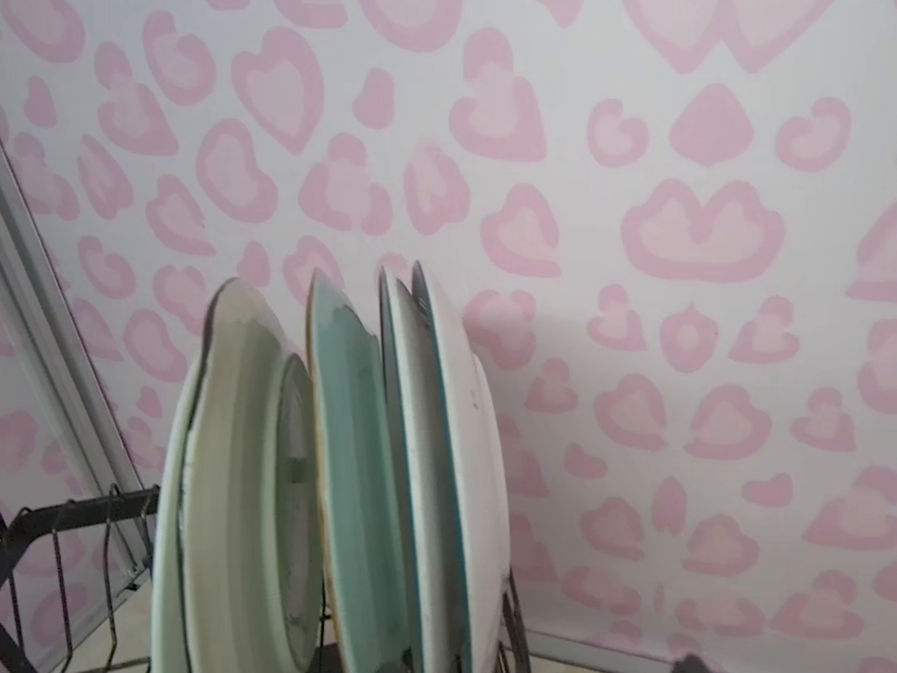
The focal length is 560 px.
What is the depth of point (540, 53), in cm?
35.2
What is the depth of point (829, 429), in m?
0.400
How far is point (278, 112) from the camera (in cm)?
41.1
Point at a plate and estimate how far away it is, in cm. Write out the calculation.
Location: (358, 496)
Endpoints: (317, 487), (395, 481)
Span in pixels = sqrt((395 - 317)**2 + (487 - 481)**2) = 78 px
Physical span ~ 2.5 cm
Depth = focal length * physical span / span in pixels = 560 * 2.5 / 78 = 17.9 cm
